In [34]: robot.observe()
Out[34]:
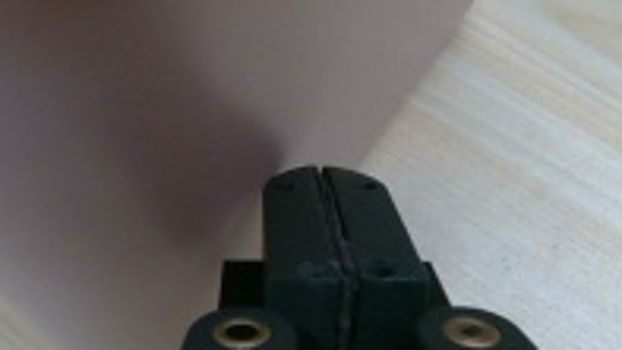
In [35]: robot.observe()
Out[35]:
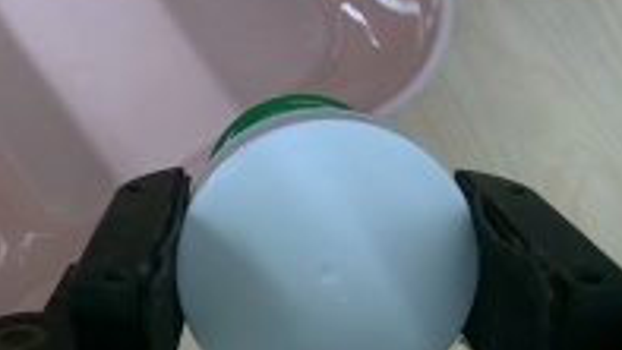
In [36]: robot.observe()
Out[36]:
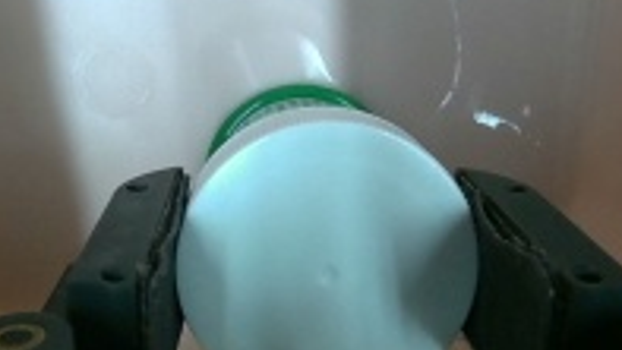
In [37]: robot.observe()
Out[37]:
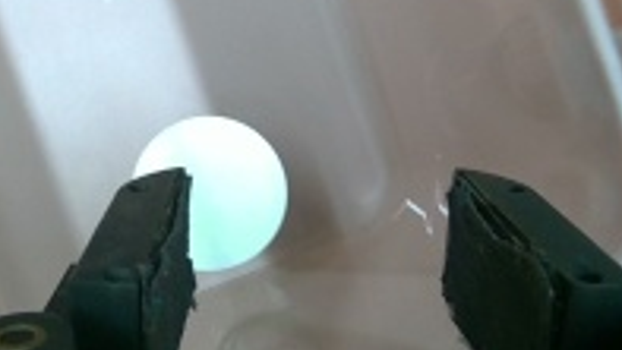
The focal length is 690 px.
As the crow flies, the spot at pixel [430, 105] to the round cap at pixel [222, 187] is 9.8 cm.
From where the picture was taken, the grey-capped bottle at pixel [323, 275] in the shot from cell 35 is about 8.9 cm away.
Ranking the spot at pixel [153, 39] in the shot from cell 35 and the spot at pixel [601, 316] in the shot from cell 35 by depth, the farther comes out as the spot at pixel [153, 39] in the shot from cell 35.
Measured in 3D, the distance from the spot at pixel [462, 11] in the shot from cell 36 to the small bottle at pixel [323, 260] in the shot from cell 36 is 7.0 cm.
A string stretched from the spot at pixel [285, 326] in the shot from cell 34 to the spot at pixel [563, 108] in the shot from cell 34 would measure 13.6 cm.
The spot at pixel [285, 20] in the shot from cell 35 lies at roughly 27.0 cm from the camera.
